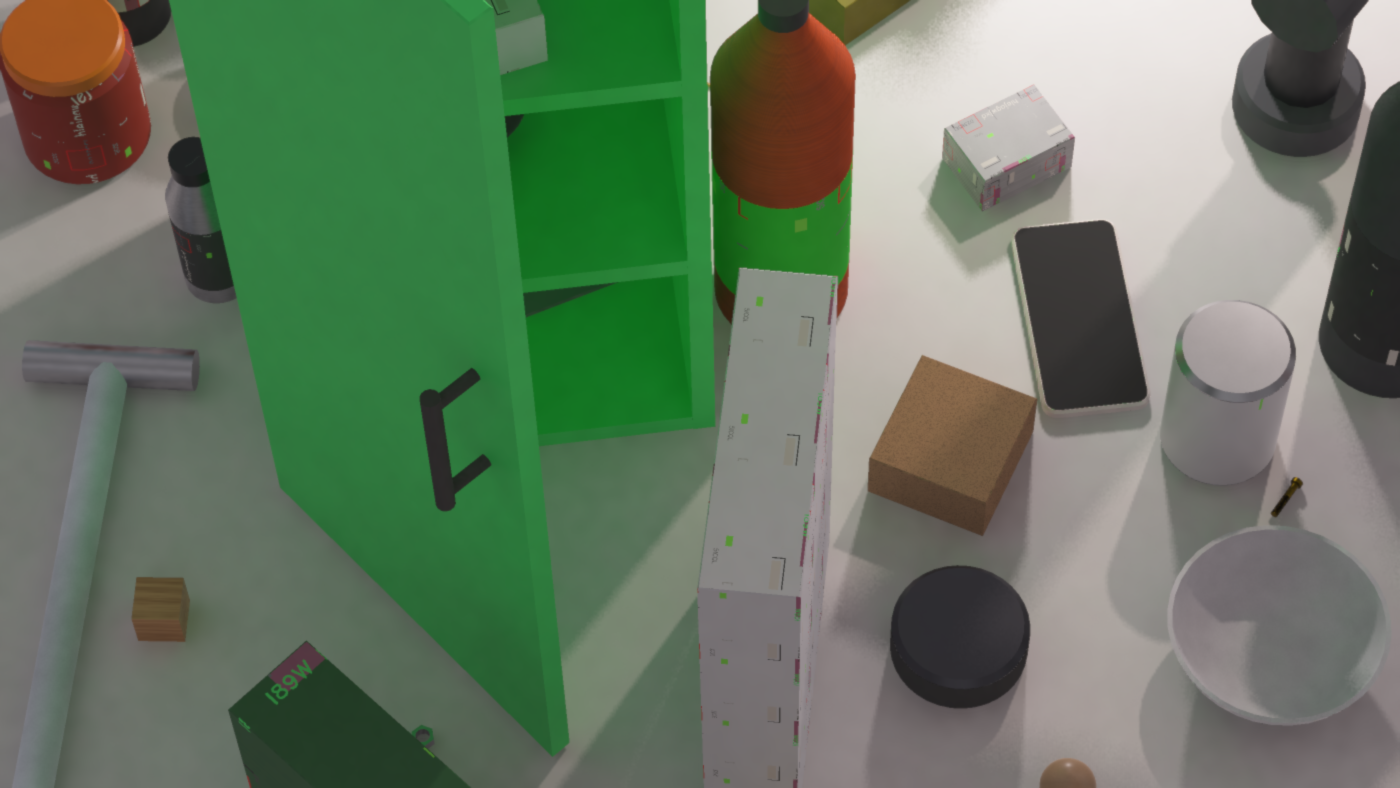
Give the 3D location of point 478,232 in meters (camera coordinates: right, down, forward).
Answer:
(-0.106, -0.077, 1.752)

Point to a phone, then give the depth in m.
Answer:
[1080, 318], 2.377 m

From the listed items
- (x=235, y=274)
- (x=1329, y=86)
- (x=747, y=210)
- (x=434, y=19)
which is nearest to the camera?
(x=434, y=19)

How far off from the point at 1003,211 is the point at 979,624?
330 mm

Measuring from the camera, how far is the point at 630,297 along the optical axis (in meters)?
2.384

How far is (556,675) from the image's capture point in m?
2.147

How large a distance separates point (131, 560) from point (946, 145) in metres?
0.601

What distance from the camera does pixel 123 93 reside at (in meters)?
2.396

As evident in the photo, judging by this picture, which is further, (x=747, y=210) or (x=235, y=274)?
(x=747, y=210)

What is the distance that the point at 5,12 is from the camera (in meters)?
2.530

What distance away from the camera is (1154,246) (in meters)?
2.415

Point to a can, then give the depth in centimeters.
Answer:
[1227, 392], 222.8 centimeters

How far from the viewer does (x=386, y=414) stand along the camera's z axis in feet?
6.730

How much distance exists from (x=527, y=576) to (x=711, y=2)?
0.623 m

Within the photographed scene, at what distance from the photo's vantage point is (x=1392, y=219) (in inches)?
86.38

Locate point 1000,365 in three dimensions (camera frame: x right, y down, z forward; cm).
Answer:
(19.4, -1.8, 236.9)

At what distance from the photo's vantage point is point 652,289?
7.830 ft

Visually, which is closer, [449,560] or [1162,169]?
[449,560]

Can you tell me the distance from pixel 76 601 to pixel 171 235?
0.950ft
